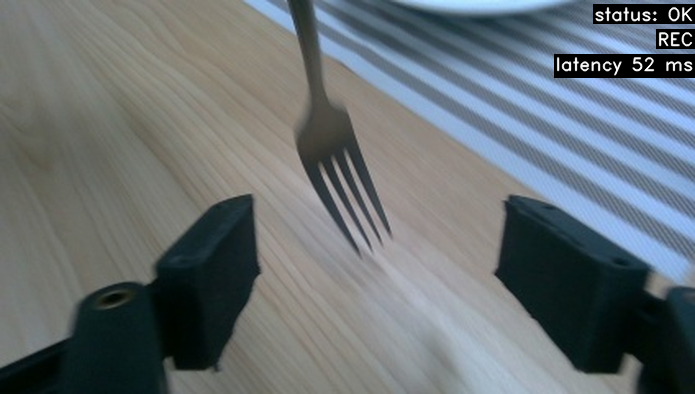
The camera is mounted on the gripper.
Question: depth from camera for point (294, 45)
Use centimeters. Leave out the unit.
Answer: 27.7

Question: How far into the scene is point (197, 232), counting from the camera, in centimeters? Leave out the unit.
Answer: 7.7

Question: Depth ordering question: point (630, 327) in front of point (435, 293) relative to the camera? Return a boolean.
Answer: True

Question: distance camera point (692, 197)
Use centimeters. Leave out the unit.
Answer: 17.7

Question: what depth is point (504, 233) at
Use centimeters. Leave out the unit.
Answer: 9.4

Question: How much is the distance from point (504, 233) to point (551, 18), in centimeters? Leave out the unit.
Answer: 25.4

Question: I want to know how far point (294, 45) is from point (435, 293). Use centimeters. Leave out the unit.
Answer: 21.5

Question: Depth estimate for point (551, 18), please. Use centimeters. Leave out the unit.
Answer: 26.9

